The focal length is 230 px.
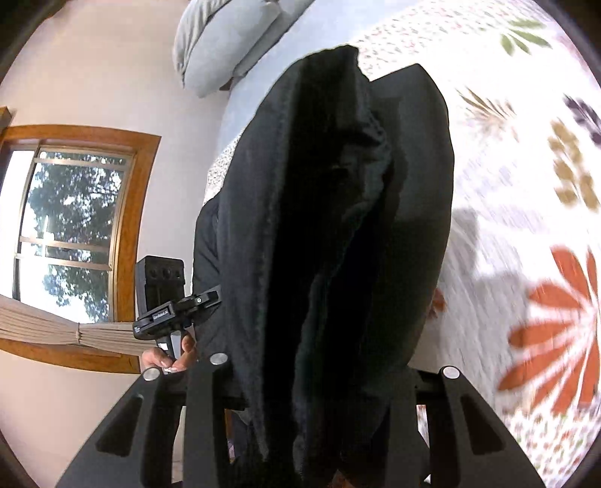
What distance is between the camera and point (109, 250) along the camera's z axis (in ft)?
3.950

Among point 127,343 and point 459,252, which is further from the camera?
point 127,343

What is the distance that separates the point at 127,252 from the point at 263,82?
1.354m

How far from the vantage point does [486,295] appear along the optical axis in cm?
16.1

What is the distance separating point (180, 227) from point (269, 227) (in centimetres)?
166.5

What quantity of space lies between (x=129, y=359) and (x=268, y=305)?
1662mm

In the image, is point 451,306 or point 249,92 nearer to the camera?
point 451,306

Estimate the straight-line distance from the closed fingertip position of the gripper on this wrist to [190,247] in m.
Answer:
1.621

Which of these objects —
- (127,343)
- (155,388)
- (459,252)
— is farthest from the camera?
(127,343)

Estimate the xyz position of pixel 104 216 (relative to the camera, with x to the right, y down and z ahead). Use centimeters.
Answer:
(-139.5, -28.1, 118.4)

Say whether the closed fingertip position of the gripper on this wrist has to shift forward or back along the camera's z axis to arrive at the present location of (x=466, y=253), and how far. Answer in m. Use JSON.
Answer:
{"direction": "forward", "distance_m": 0.053}

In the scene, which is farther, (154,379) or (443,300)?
(443,300)

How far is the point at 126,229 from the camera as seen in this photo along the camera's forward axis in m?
1.258

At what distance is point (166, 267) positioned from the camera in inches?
10.48

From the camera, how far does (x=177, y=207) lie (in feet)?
4.845

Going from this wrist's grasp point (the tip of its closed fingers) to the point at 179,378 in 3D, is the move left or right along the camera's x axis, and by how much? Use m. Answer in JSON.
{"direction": "left", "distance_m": 0.052}

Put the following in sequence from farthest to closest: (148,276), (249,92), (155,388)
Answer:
(249,92) → (148,276) → (155,388)

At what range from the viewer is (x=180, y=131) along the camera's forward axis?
4.788 feet

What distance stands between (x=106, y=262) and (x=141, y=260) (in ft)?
4.924

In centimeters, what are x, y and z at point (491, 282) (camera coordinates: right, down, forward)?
(17.6, 2.5, 15.7)

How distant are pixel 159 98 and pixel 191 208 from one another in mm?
1053

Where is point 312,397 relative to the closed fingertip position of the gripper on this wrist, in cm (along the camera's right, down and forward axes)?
(0.3, 1.5, -5.7)

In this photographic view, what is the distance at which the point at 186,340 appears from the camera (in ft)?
0.822

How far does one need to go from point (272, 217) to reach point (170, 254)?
1.644 m

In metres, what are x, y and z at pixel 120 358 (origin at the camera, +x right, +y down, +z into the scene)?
(-1.190, 0.683, 1.061)

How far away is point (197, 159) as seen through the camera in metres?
1.560

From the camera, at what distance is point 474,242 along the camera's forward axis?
175 millimetres
